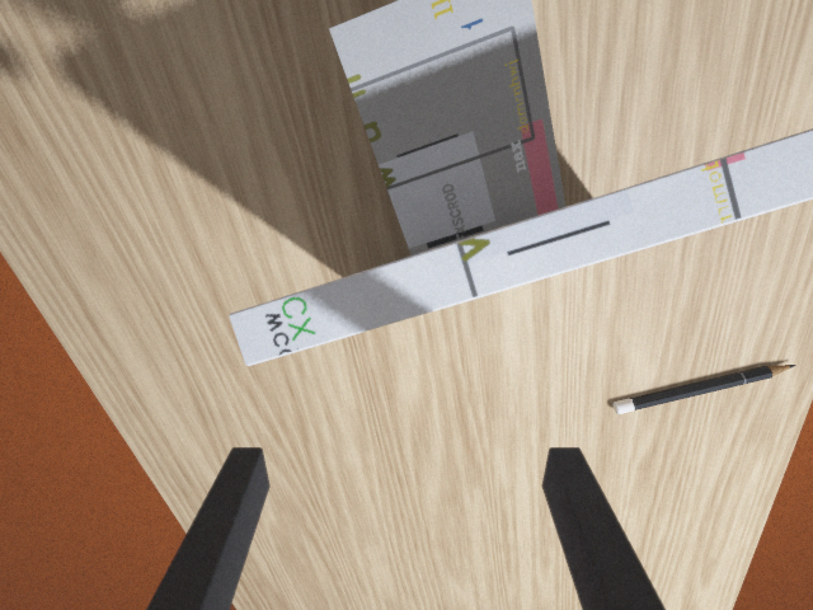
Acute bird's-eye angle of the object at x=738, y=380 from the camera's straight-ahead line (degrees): 73
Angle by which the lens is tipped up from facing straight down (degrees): 30
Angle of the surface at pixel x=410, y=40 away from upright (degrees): 90
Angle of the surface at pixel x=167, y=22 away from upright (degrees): 90
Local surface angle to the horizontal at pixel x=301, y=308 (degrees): 25
